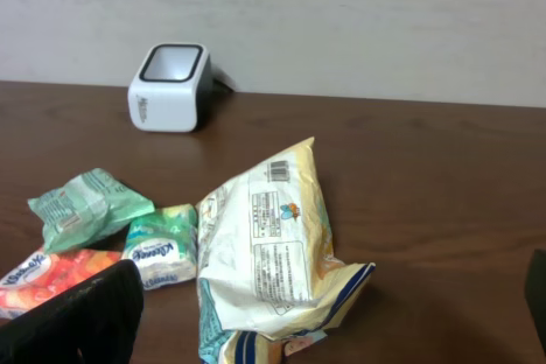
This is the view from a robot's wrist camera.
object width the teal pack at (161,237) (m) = 0.050
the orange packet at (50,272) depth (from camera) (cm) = 26.6
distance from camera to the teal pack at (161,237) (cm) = 28.5
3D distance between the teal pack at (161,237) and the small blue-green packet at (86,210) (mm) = 71
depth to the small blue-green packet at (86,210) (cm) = 30.1
